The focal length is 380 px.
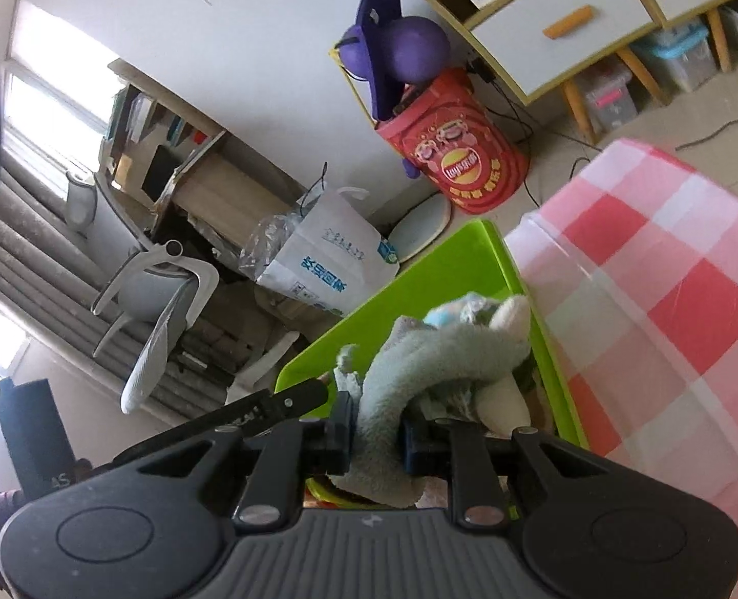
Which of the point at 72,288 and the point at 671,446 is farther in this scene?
the point at 72,288

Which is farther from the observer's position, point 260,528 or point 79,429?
point 79,429

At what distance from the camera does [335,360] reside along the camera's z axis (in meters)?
0.352

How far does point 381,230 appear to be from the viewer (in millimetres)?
1315

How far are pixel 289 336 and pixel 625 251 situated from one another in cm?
122.5

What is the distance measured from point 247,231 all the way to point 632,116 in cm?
119.0

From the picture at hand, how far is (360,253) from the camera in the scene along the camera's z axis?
3.566ft

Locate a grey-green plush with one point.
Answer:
(420,363)

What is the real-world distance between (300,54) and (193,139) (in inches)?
23.32

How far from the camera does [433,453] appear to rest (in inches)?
3.46

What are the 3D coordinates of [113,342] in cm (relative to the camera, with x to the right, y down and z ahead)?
(-108.6, 17.4, 135.5)

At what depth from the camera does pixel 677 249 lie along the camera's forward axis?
0.182 m

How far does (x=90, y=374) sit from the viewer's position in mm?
1251

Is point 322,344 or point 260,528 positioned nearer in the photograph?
point 260,528

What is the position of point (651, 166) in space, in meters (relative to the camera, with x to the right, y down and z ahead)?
(0.223, -0.108, 0.228)

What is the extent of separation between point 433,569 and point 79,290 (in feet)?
5.932

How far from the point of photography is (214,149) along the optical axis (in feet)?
3.907

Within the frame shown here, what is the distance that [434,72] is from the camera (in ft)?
2.420
